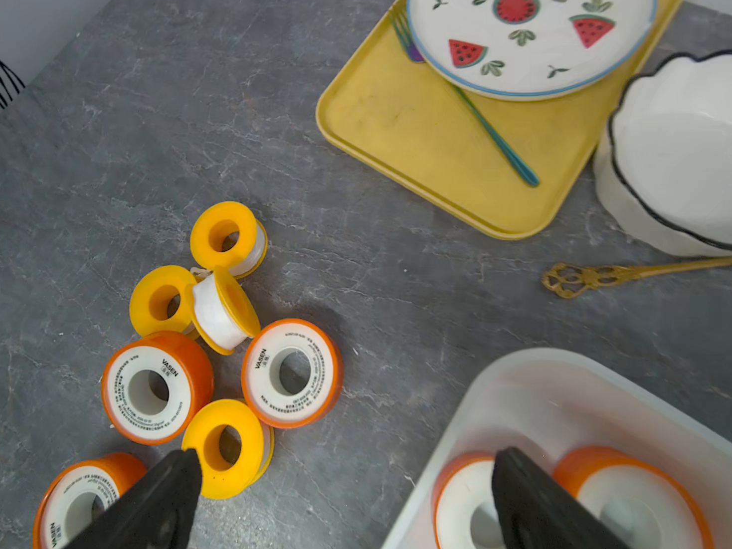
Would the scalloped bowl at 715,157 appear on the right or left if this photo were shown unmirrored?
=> right
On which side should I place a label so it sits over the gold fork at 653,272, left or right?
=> right
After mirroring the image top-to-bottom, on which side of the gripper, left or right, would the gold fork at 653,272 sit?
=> right
